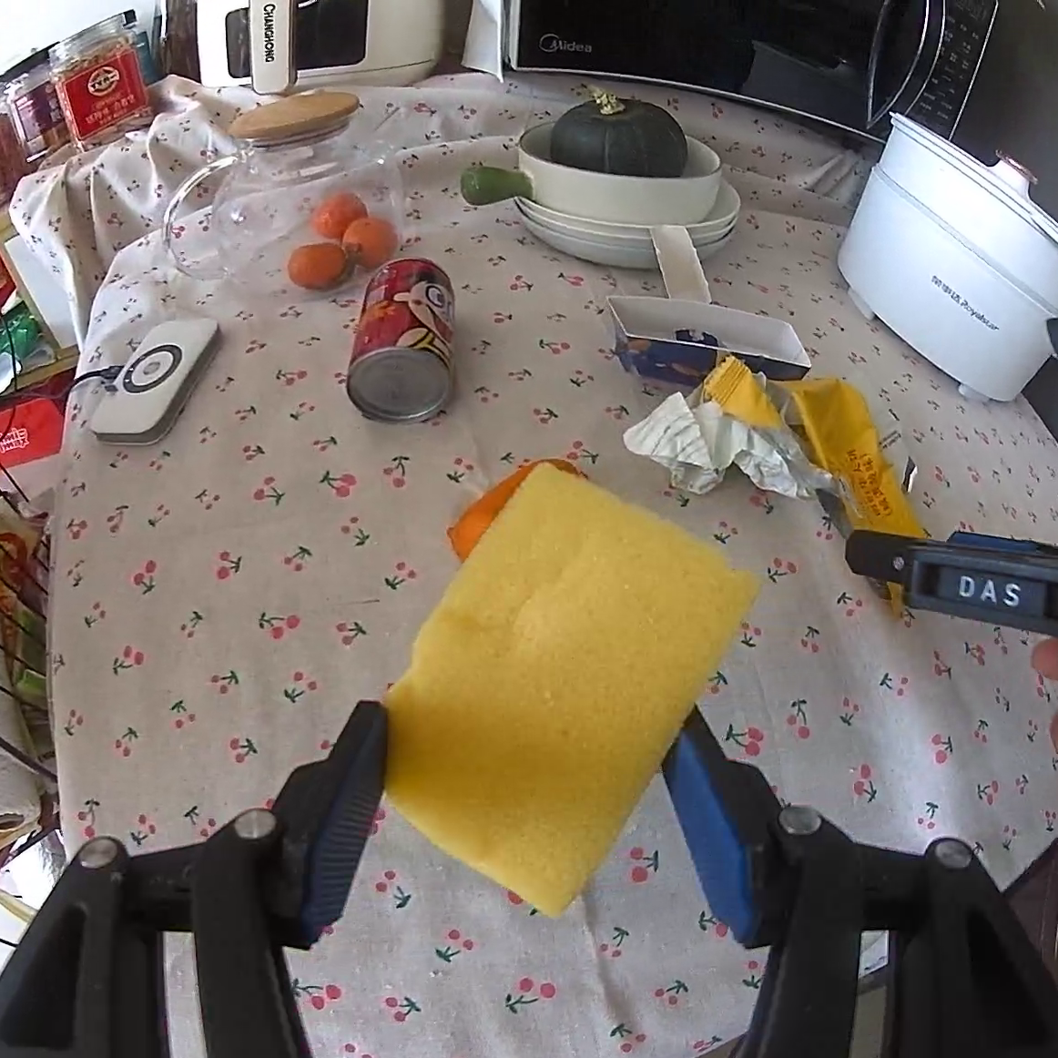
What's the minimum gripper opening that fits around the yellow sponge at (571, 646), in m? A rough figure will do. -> 0.06
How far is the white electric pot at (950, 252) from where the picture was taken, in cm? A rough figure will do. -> 27
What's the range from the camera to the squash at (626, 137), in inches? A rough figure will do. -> 11
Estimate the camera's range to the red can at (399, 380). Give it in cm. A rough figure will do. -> 25
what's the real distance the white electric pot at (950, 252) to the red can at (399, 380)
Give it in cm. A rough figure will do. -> 39
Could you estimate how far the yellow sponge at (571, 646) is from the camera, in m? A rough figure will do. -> 0.11
